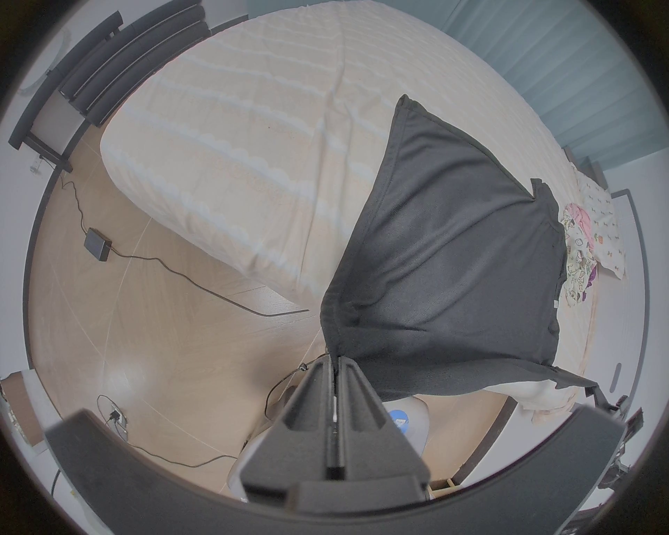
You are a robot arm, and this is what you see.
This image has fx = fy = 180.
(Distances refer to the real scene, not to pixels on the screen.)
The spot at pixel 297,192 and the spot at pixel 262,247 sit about 7 cm from each other.
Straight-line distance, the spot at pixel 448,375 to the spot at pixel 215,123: 43 cm.
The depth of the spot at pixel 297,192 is 17 cm.
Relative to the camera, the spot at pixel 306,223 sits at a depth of 18 cm.
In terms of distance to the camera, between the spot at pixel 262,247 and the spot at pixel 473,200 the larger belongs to the spot at pixel 473,200.
